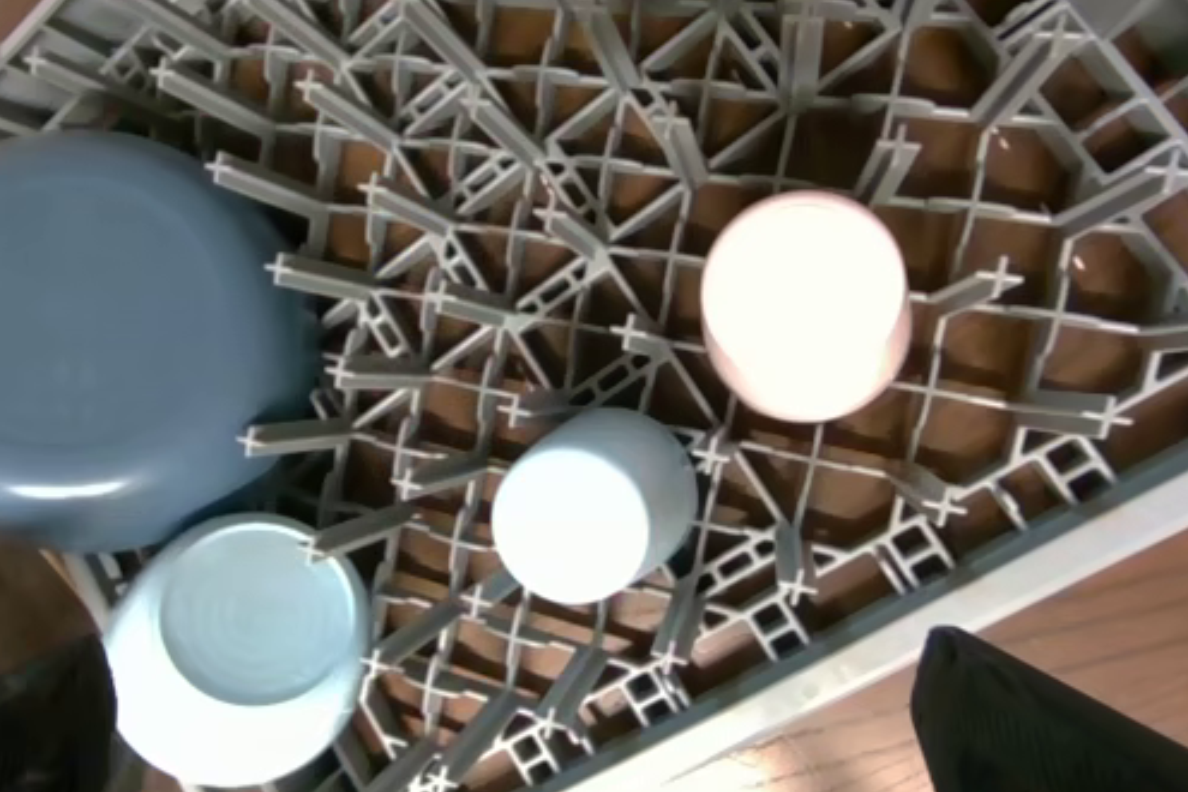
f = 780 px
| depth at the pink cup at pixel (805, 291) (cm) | 23.0 |
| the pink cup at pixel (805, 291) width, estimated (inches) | 2.3 |
